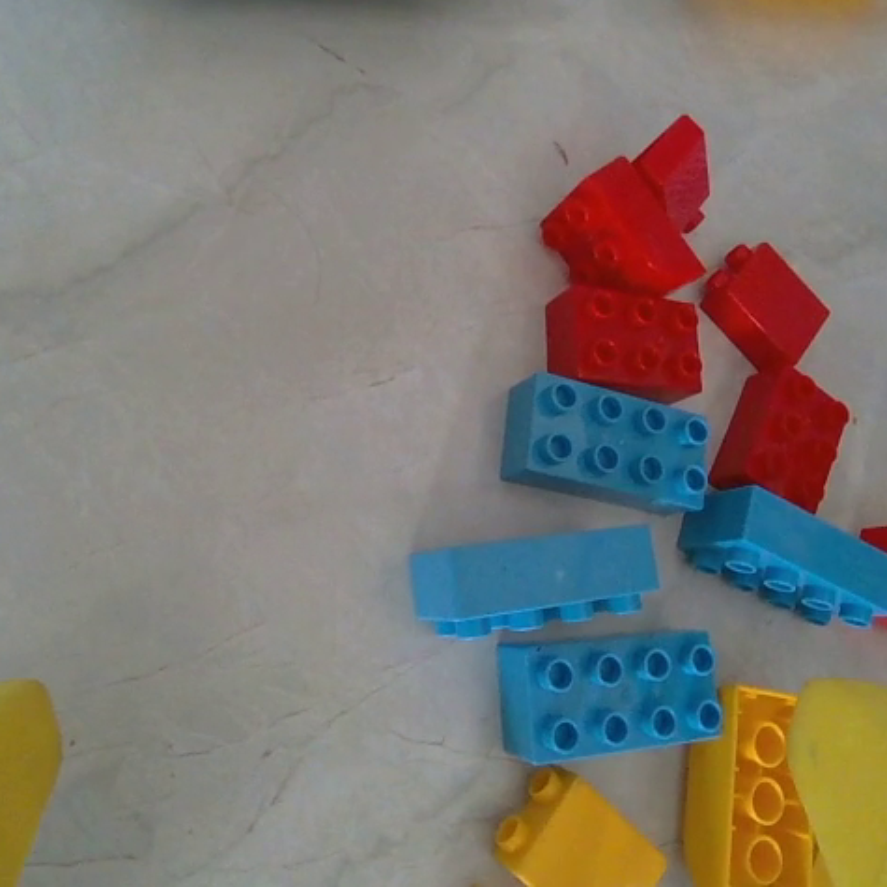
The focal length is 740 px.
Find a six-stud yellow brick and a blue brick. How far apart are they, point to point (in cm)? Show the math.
Six-stud yellow brick: pixel (749, 839), depth ≈ 21.3 cm
Blue brick: pixel (583, 439), depth ≈ 22.4 cm
Difference across the image ≈ 12.6 cm
Depth difference = 22.4 - 21.3 = 1.1 cm
Distance = √(difference across the image² + depth difference²) = √(12.6² + 1.1²) = 12.6 cm
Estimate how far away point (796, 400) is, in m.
0.25
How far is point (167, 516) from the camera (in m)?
0.20
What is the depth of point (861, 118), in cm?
33.1
